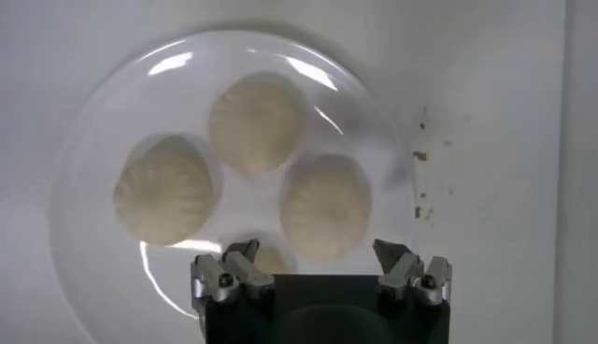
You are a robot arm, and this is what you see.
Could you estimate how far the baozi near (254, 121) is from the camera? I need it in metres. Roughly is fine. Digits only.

0.28

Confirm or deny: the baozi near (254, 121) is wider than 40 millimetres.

Yes

